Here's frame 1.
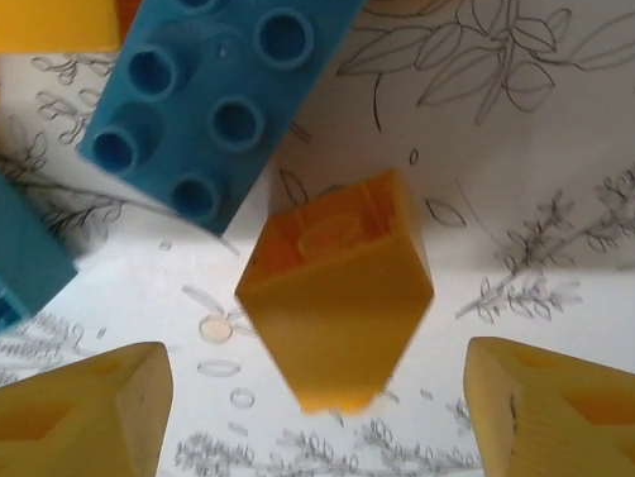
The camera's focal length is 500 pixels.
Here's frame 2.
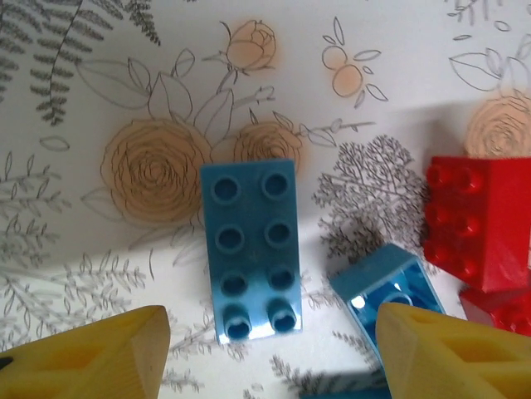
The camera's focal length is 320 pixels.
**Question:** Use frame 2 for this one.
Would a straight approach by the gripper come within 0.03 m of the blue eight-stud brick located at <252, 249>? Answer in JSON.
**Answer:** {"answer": true}

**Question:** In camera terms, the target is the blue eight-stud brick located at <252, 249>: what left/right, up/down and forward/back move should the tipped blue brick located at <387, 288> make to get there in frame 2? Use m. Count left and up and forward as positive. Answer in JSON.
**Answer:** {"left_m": 0.050, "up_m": 0.016, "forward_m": -0.013}

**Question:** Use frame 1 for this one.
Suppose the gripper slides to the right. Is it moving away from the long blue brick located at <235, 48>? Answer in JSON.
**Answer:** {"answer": true}

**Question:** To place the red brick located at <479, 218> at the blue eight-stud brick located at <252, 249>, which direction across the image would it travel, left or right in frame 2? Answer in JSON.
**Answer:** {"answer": "left"}

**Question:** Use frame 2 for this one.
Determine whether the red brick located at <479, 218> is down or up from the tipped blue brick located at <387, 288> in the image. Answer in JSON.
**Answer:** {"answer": "up"}

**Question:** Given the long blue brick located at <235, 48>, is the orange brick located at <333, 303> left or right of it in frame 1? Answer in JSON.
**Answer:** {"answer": "right"}

